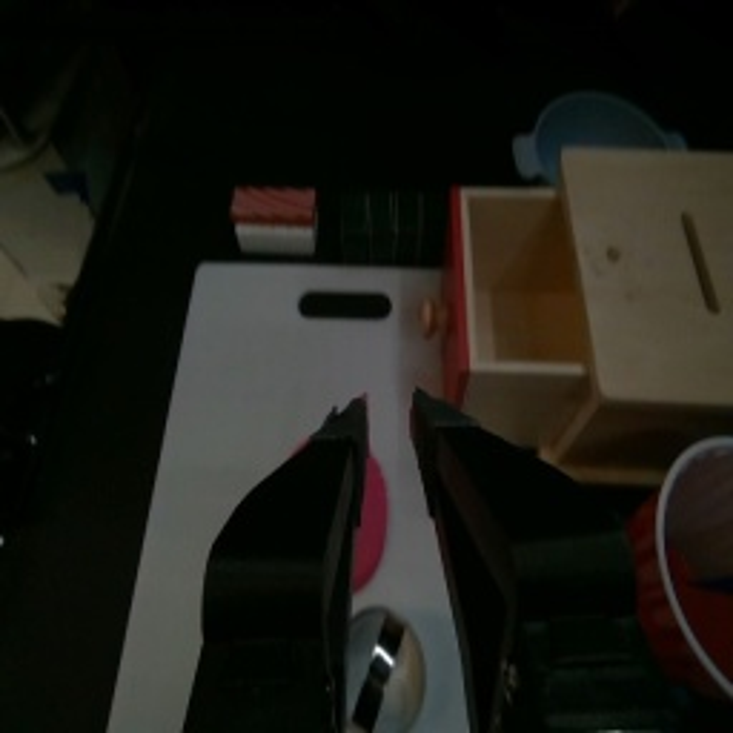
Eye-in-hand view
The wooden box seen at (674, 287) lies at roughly 0.27 metres from the camera.
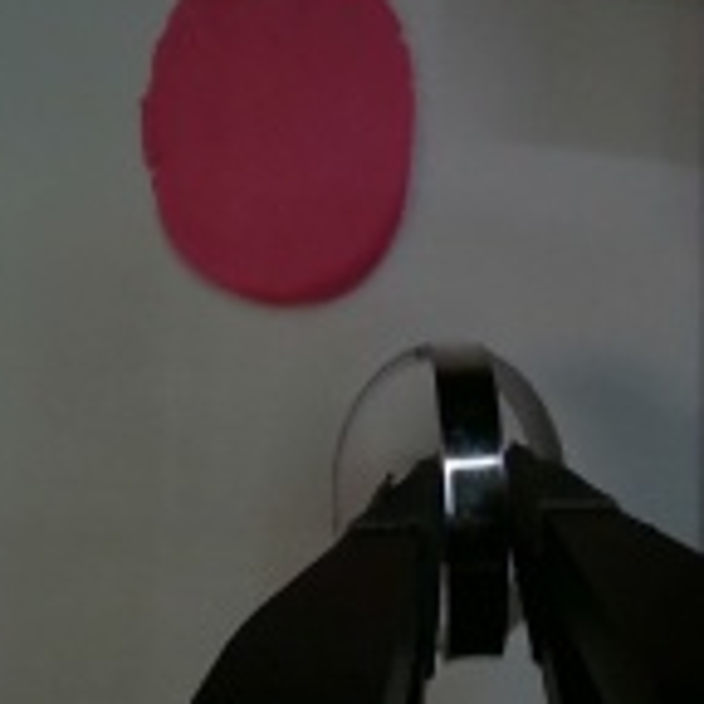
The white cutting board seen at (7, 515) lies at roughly 0.25 metres from the camera.
